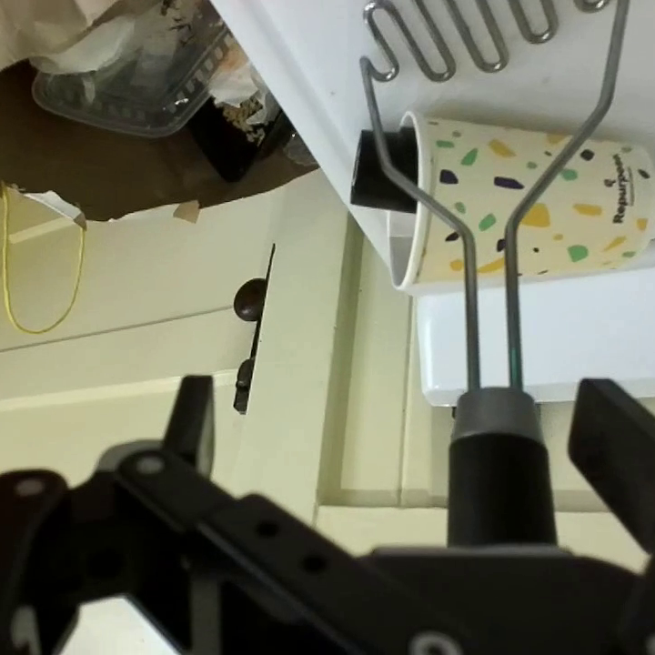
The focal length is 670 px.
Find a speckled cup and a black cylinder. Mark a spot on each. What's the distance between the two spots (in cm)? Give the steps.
Speckled cup: at (585, 228), depth ≈ 30.0 cm
Black cylinder: at (500, 512), depth ≈ 16.4 cm
Offset across the image ≈ 12.5 cm
Depth offset = 30.0 − 16.4 = 13.6 cm
Straight-line distance = √(offset across the image² + depth offset²) = √(12.5² + 13.6²) = 18.5 cm
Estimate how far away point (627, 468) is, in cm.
13.5
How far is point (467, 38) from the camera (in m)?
0.29
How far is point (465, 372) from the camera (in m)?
0.48
